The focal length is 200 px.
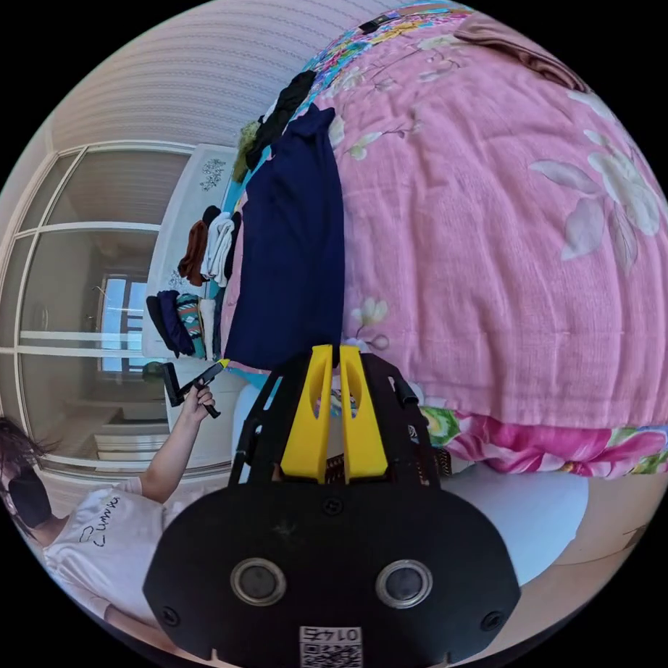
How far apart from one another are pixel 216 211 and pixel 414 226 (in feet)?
3.525

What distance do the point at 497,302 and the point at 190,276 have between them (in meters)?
1.147

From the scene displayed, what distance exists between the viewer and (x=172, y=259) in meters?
1.286

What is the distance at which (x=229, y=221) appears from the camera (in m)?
0.833

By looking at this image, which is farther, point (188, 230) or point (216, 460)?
point (216, 460)

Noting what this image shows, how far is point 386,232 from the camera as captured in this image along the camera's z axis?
20.3 centimetres

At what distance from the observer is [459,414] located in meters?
0.159

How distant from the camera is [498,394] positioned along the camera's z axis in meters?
0.121

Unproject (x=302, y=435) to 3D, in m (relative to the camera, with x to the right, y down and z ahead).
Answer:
(-0.011, 0.036, 0.067)

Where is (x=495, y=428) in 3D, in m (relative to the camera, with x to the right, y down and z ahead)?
(0.136, 0.077, 0.126)

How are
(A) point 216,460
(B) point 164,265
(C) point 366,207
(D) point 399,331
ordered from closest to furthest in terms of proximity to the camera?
(D) point 399,331 < (C) point 366,207 < (B) point 164,265 < (A) point 216,460

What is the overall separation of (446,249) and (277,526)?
0.646 ft

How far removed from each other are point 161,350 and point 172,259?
72.8cm

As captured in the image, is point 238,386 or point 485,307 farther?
point 238,386

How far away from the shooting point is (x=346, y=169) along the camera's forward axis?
251 millimetres

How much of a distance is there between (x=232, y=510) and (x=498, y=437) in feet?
0.623

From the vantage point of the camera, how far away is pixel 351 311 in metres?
0.237

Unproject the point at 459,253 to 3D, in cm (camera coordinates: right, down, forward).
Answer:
(10.1, -6.6, 13.9)

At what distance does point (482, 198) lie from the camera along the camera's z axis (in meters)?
0.120

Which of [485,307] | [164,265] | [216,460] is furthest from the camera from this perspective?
[216,460]

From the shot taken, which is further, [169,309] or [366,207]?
[169,309]

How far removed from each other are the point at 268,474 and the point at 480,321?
16.0 cm

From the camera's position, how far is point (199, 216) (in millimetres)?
1384
